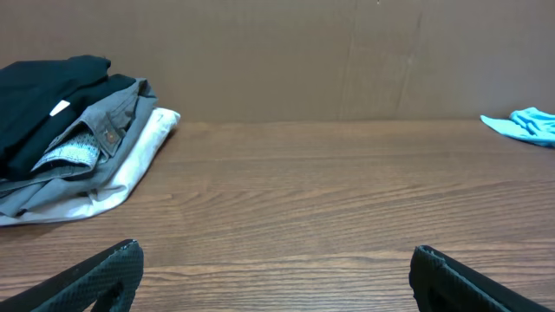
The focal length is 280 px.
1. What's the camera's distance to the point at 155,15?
48.6 cm.
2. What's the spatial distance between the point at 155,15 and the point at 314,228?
44.5 cm.
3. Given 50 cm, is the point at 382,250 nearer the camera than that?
Yes.
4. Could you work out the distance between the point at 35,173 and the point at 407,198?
46.6 cm.
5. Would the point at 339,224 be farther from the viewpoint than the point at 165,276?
Yes.
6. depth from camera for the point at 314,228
34.5 cm.
